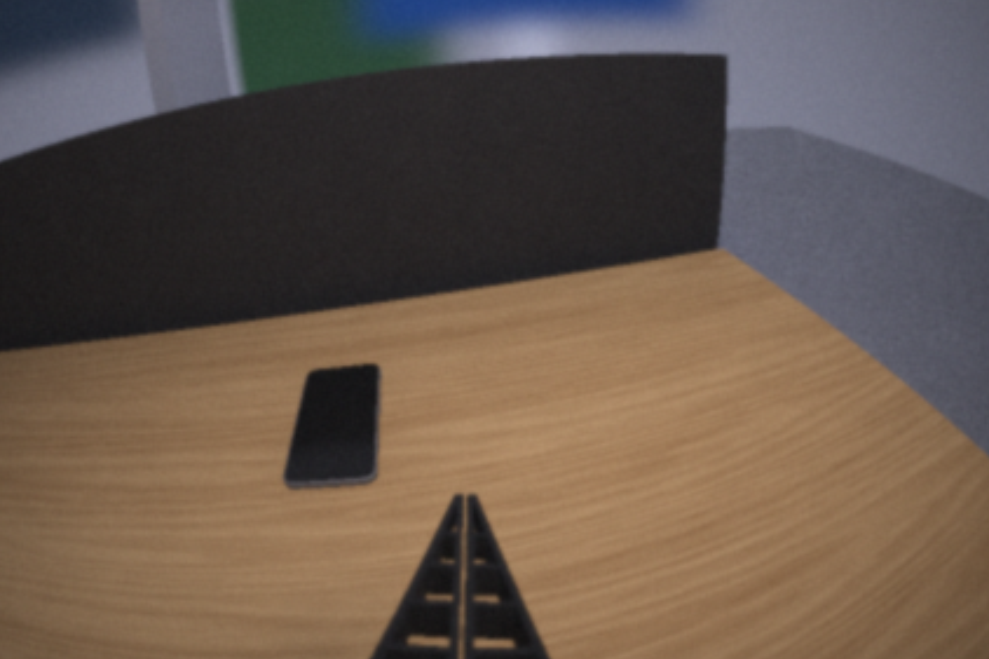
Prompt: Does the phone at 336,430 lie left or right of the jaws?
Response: left

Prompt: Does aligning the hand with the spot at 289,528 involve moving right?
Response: No

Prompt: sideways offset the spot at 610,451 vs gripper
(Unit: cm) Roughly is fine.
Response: right 11

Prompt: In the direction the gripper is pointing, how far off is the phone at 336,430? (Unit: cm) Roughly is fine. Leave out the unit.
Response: 25

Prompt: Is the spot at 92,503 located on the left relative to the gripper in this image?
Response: Yes

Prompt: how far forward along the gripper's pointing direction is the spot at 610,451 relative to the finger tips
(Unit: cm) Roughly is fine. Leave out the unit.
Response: 21

